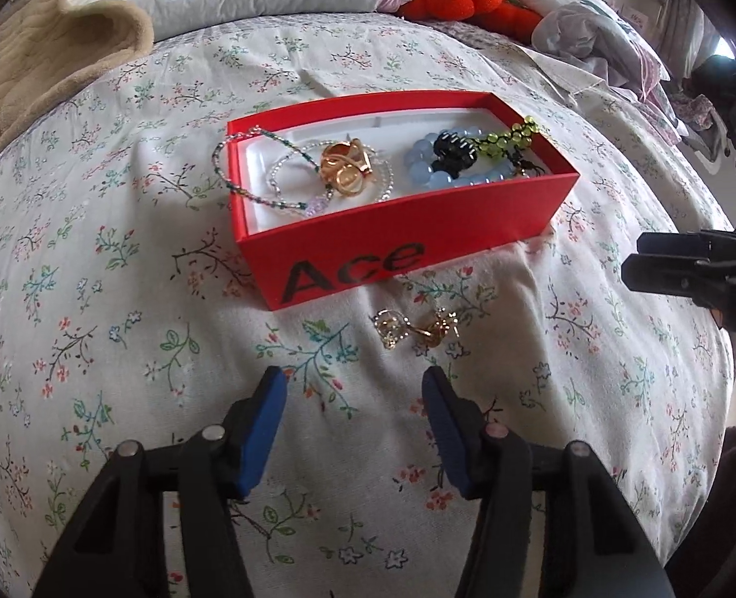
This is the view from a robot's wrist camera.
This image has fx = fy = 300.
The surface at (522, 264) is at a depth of 15.0 cm.
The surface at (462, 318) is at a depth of 15.0 cm.
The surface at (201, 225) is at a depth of 15.7 cm.
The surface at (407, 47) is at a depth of 32.7 cm.
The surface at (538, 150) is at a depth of 15.0 cm.
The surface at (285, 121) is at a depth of 14.4 cm.
